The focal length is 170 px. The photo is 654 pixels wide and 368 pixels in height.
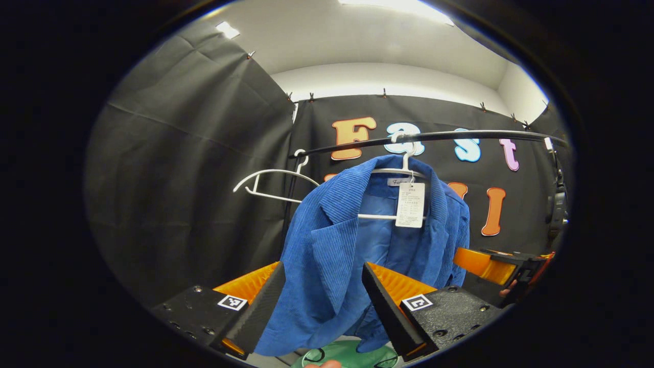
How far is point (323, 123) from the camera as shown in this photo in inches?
38.82

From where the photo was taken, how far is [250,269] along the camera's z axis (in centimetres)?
70.8

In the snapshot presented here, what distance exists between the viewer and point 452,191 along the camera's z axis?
270 millimetres

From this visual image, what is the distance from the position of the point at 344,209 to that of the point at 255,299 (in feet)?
0.581

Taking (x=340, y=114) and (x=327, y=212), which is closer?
(x=327, y=212)

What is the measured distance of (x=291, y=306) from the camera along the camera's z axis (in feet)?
0.648

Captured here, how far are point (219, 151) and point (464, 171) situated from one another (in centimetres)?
115.7

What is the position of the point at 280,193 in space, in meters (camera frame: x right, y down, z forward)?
(-0.286, 0.051, 0.981)

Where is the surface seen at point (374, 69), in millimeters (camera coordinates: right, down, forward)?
(540, -1490, 1313)

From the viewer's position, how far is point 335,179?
26.5 centimetres

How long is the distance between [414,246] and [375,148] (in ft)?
2.270

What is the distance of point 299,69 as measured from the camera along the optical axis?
1544 millimetres

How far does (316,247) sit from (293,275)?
66mm

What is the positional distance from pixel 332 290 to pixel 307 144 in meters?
0.949

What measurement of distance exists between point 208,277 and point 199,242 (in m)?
0.194

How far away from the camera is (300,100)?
110.4 centimetres

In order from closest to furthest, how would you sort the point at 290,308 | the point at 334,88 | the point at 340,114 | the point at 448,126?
the point at 290,308
the point at 448,126
the point at 340,114
the point at 334,88

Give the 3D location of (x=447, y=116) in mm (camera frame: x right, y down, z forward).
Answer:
(763, -499, 724)

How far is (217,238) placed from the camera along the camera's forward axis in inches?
21.78

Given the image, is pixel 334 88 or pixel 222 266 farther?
pixel 334 88

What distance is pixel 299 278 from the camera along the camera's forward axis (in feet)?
0.701

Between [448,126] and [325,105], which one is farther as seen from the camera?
[325,105]

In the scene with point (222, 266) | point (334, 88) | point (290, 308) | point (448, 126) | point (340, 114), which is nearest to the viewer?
point (290, 308)
